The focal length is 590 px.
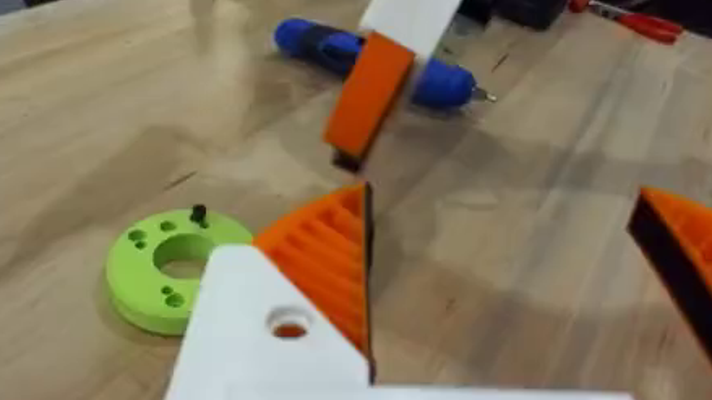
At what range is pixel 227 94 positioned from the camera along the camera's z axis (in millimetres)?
539

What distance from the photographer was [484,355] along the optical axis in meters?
0.351

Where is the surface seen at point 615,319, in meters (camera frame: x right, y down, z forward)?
(0.170, 0.078, 0.387)

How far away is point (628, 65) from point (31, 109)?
2.145 feet

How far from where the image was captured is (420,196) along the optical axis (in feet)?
1.511

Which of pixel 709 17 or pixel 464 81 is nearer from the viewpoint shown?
pixel 464 81

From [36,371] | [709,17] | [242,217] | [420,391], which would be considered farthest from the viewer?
[709,17]

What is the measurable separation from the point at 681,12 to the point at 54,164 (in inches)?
49.65

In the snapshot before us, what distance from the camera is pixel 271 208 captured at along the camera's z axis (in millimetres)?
426

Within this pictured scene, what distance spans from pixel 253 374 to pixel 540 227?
14.21 inches

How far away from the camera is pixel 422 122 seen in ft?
1.802

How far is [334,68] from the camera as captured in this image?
0.588m

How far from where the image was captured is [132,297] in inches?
12.73

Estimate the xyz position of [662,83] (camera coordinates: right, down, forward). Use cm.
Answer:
(36.7, -14.0, 69.7)

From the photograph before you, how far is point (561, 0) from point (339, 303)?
30.10 inches

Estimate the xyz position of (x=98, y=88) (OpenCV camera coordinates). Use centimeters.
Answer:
(-22.5, -9.8, 51.6)

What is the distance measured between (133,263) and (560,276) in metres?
0.279

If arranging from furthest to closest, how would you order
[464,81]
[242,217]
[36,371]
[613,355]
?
[464,81]
[242,217]
[613,355]
[36,371]

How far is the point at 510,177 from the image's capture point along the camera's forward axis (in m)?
0.498

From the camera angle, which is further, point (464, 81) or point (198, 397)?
point (464, 81)

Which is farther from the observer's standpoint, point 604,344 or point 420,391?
point 604,344

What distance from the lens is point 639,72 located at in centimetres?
71.3

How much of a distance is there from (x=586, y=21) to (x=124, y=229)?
70.5 centimetres
